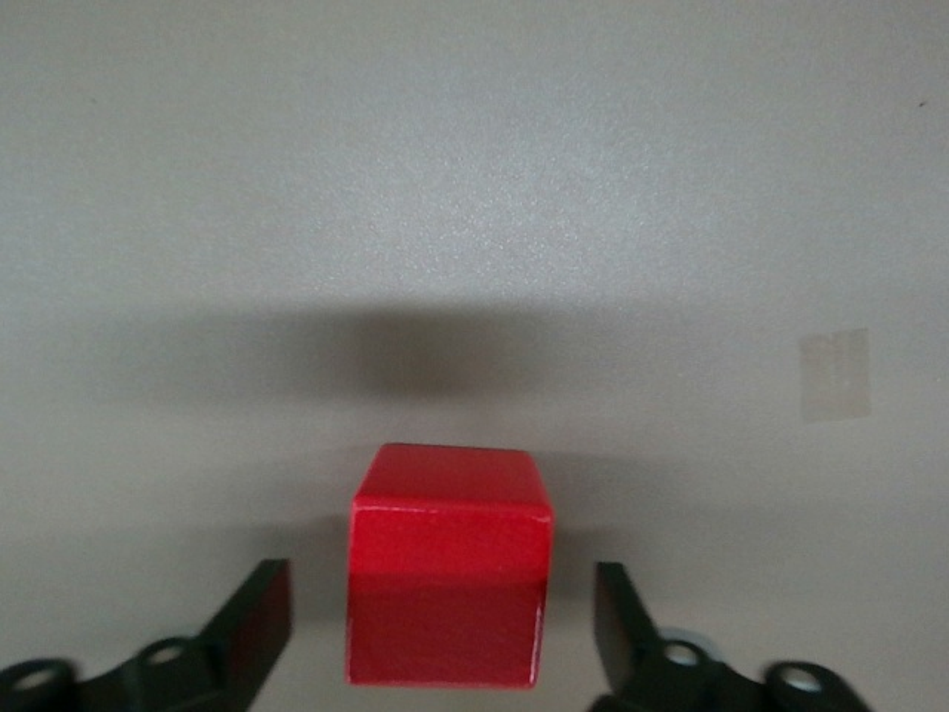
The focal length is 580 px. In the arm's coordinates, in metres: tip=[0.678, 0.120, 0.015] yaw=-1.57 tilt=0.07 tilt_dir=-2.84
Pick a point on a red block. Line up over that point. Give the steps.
Red block: at (451, 562)
Going straight down, the gripper lands at: (443, 579)
Error right in the picture ≈ 0.003 m
Error up in the picture ≈ 0.016 m
Picture right, in the arm's axes = (cos(yaw), sin(yaw)) = (cos(-1.57), sin(-1.57)) = (0.001, -1.000)
Picture up, in the arm's axes = (-sin(yaw), cos(yaw)) = (1.000, 0.001)
Move = error right · picture right + error up · picture up = 0.003 · (0.001, -1.000) + 0.016 · (1.000, 0.001) = (0.016, -0.003) m
Goal = tip + move = (0.678, 0.120) + (0.016, -0.003) = (0.694, 0.117) m
Length of the move = √(0.016² + (-0.003)²) = 0.016 m
Already lined up (within 0.02 m)? 0.016 < 0.02, so yes
